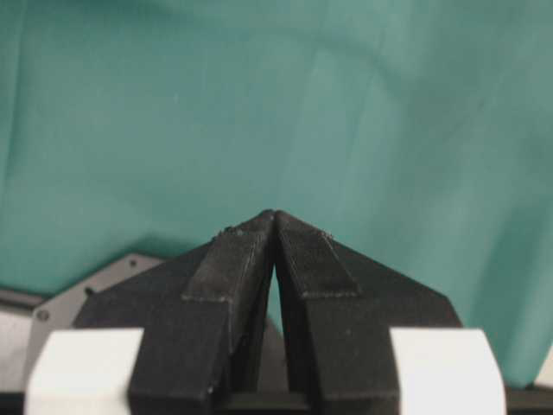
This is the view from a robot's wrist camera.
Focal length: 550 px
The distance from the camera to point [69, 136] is 392 mm.
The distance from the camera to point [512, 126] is 428 mm.
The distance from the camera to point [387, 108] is 413 mm.
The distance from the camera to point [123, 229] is 411 mm.
